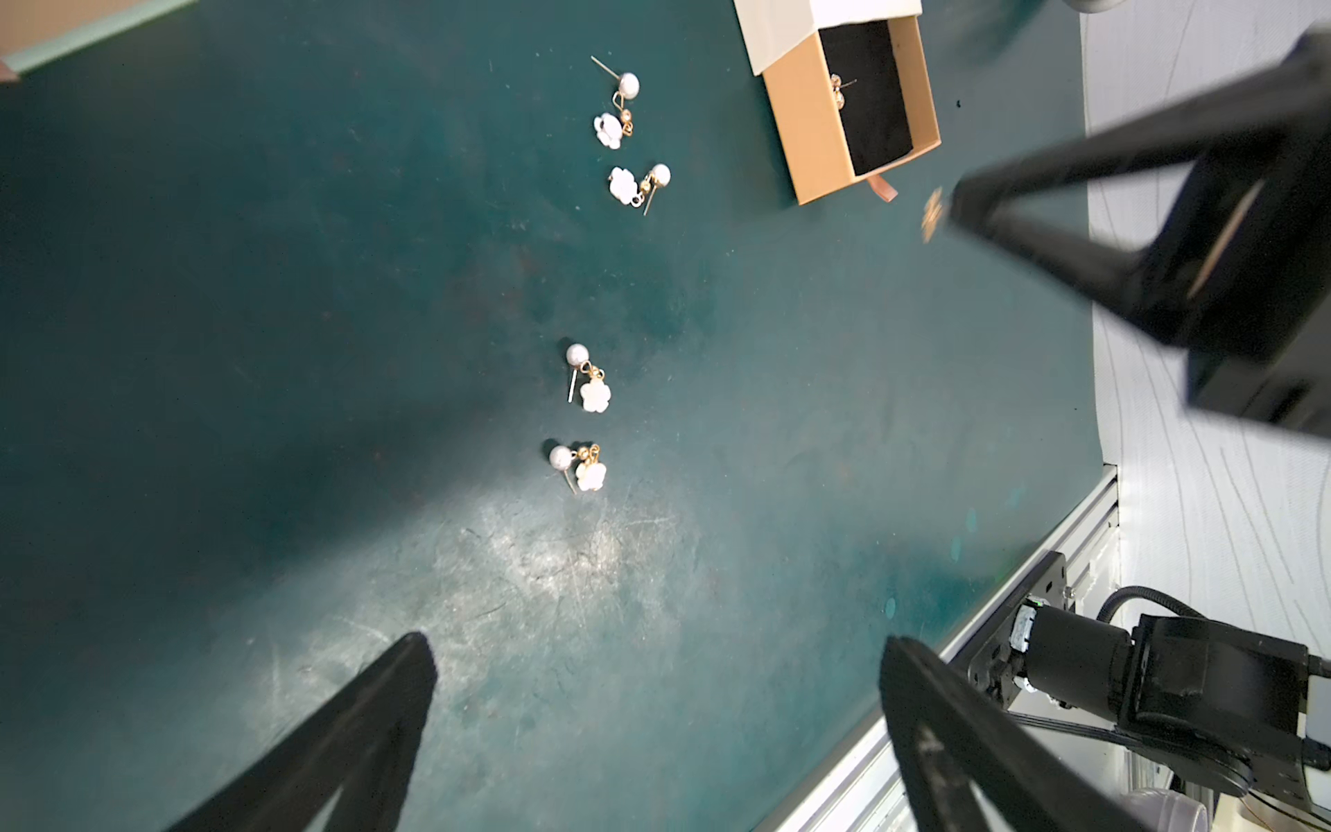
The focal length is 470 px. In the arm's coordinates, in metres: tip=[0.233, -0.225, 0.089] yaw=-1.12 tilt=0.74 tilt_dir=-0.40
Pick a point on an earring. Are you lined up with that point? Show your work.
Earring: at (593, 391)
Going straight down, the gripper lands at: (531, 563)
Offset right in the picture ~ 0.021 m
Offset up in the picture ~ 0.055 m
Picture right, in the arm's axes = (cos(yaw), sin(yaw)) = (cos(-1.12), sin(-1.12)) = (0.436, -0.900)
Picture up, in the arm's axes = (-sin(yaw), cos(yaw)) = (0.900, 0.436)
Move = offset right * picture right + offset up * picture up = 0.021 * (0.436, -0.900) + 0.055 * (0.900, 0.436) = (0.059, 0.005) m
New position = tip + move = (0.233, -0.225) + (0.059, 0.005) = (0.292, -0.220) m
Distance to move = sqrt(0.059**2 + 0.005**2) = 0.059 m
Lined up (within 0.02 m)? 0.059 >= 0.02, so no
